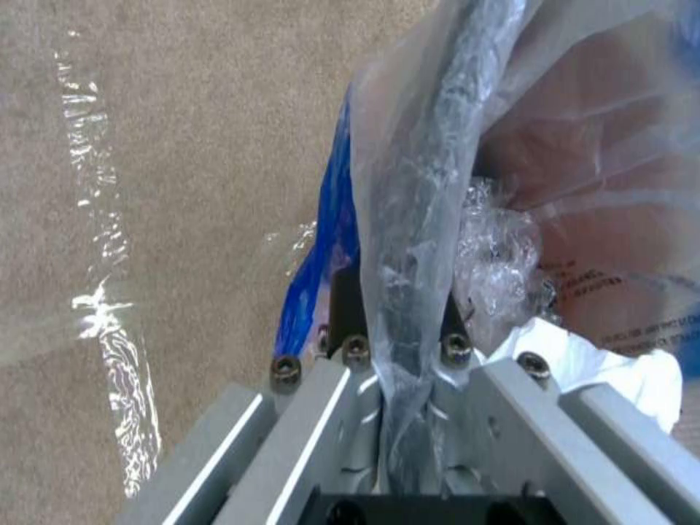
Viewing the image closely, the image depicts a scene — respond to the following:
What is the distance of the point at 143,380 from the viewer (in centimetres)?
36.8

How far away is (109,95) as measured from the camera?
393mm

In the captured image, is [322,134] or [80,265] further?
[322,134]

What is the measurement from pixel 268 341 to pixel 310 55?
0.907ft

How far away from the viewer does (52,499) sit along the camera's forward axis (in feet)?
1.104

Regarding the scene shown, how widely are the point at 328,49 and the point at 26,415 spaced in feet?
1.466

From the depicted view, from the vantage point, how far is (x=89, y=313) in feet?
1.193

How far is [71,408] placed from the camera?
0.350 metres

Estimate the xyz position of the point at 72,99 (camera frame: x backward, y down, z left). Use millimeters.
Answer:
(-384, -133, 302)

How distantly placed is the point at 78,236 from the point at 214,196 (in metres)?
0.140

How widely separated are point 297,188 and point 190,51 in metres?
0.176

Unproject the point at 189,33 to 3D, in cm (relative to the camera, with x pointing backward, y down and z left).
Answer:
(-42.4, -20.6, 19.2)

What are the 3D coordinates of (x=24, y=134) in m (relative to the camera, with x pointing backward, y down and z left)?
(-0.369, -0.100, 0.340)

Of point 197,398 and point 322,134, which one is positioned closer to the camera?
point 197,398

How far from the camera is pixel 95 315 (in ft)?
1.196

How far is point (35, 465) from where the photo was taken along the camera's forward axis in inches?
13.28

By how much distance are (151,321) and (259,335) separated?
11.4cm

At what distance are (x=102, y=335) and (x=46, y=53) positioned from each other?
241mm

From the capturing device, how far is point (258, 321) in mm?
403

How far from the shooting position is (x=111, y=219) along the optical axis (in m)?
0.379
